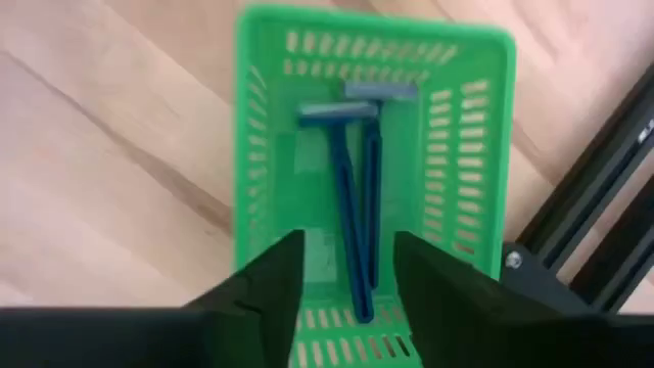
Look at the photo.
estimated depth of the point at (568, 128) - 203 millimetres
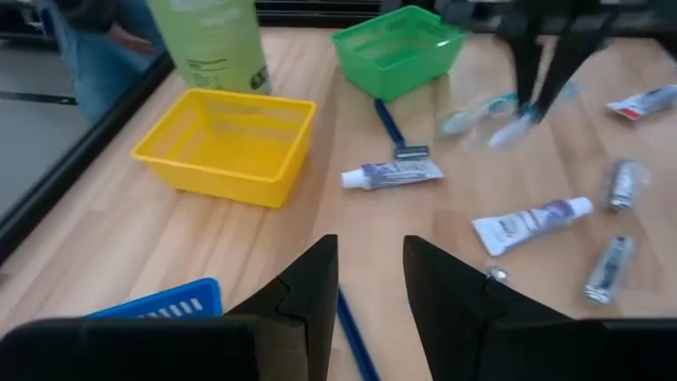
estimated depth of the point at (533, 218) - 291 millimetres
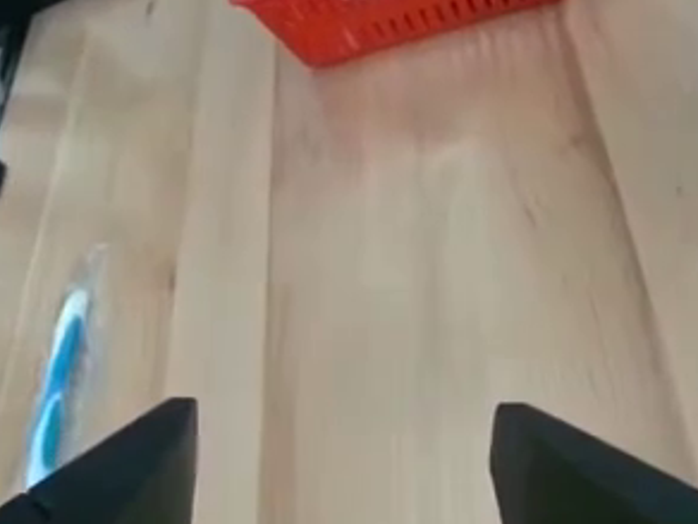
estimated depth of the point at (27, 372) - 344 millimetres
